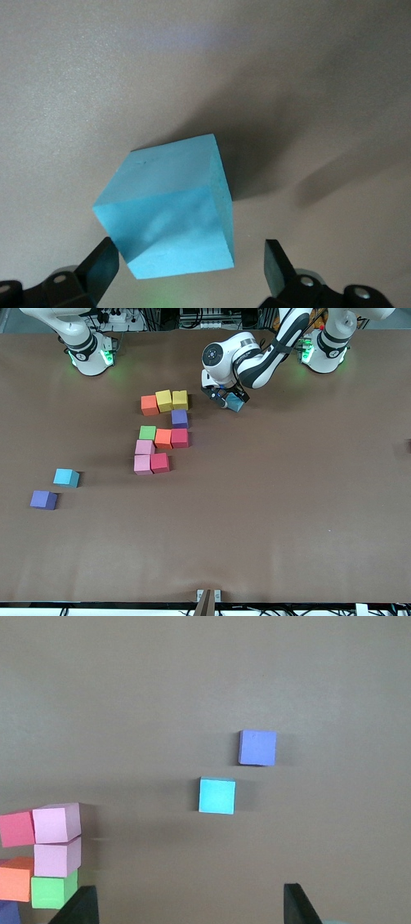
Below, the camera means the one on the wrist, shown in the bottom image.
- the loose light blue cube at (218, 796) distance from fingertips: 16 inches
